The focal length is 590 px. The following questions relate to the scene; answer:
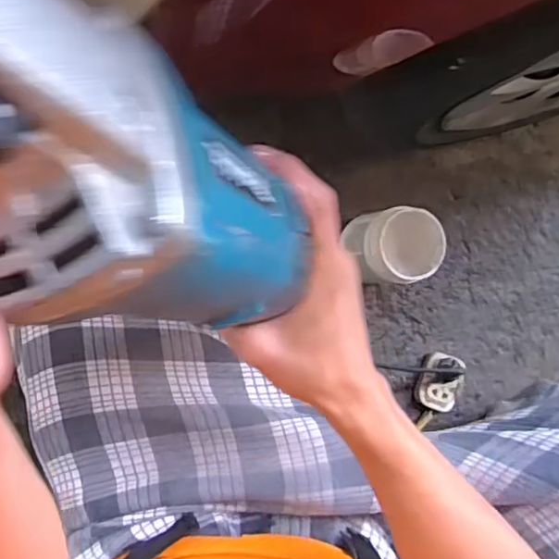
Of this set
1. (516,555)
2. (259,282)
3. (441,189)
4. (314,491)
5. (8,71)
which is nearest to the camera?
(8,71)

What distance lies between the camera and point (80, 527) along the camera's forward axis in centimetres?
52.5

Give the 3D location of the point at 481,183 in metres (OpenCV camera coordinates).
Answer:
(0.301, -0.144, 0.920)

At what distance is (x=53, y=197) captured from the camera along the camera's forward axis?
0.159 m

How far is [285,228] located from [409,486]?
188 millimetres

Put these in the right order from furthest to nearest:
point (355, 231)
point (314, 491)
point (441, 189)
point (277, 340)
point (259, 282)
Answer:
point (441, 189) > point (355, 231) > point (314, 491) > point (277, 340) > point (259, 282)

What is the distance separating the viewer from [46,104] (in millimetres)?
137

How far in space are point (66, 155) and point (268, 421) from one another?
424 mm

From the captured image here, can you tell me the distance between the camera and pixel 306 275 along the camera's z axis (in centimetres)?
31.5

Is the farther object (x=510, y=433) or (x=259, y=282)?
(x=510, y=433)

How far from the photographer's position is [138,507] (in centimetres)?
50.9

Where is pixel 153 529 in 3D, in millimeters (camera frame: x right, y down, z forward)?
(-111, 218, 507)

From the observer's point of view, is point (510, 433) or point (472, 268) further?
point (472, 268)

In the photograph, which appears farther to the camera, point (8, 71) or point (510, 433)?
point (510, 433)

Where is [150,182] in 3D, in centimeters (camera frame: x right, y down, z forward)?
(-3.7, -2.8, 16.8)

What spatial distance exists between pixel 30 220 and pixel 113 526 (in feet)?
1.402

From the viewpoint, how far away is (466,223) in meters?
0.916

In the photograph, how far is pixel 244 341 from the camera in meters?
0.332

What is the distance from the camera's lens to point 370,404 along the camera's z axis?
351 millimetres

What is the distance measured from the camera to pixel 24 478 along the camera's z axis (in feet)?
0.886

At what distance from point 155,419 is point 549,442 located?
13.44 inches

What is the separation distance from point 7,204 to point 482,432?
0.491m

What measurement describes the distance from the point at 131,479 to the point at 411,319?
1.695ft
